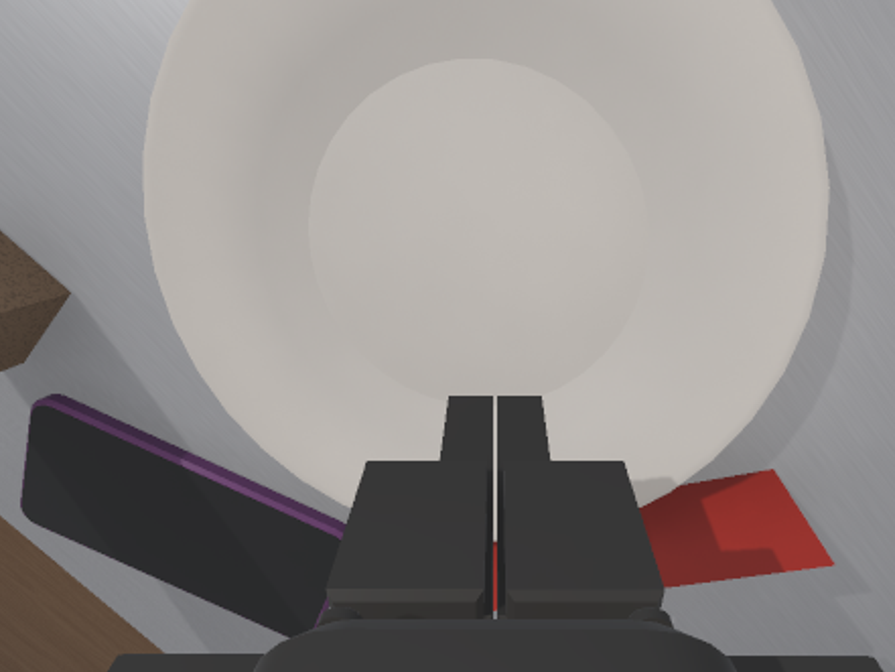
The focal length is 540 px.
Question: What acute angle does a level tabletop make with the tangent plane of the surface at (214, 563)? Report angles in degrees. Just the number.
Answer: 0

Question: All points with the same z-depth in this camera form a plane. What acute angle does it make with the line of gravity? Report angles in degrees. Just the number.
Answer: 67

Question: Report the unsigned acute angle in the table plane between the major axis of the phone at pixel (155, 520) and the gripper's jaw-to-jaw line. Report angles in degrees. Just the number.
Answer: 24

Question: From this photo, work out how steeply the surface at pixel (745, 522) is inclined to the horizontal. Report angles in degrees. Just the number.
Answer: 90

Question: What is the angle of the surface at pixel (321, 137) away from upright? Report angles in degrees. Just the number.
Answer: 69

